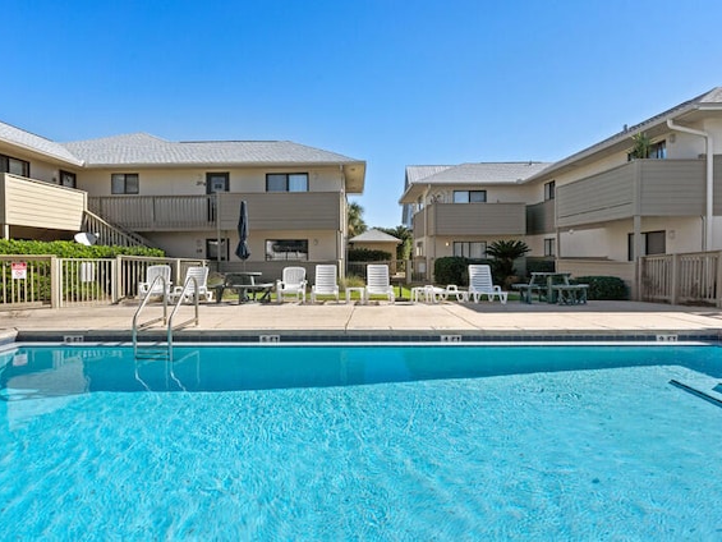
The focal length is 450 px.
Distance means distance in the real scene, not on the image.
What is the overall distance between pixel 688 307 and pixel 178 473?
13.0 m

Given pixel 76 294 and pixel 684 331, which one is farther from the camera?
pixel 76 294

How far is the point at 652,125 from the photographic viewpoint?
1432 centimetres

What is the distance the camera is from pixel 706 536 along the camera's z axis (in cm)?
296

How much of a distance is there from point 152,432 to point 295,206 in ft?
47.3

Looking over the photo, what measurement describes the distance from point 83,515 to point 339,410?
2.68 metres

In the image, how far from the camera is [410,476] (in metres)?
3.72

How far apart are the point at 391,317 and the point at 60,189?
1373 cm

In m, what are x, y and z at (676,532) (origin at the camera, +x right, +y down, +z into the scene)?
(2.09, 1.73, 3.00)

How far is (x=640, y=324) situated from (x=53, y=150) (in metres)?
21.0

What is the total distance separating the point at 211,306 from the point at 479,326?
296 inches

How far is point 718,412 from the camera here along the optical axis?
200 inches

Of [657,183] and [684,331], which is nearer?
[684,331]

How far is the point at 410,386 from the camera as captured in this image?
597 centimetres

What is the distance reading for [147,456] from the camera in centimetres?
404

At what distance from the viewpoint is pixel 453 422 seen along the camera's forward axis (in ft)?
15.9

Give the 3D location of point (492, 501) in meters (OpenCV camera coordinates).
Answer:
(0.99, 1.73, 3.38)

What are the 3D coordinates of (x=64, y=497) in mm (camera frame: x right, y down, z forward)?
(-2239, 1712, 3345)

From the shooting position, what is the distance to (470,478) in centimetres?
370

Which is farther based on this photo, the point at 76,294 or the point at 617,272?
the point at 617,272

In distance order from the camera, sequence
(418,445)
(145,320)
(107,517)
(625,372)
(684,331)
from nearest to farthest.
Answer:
(107,517)
(418,445)
(625,372)
(684,331)
(145,320)

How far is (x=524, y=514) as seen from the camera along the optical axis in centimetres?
321

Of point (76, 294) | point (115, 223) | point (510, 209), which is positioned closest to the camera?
point (76, 294)
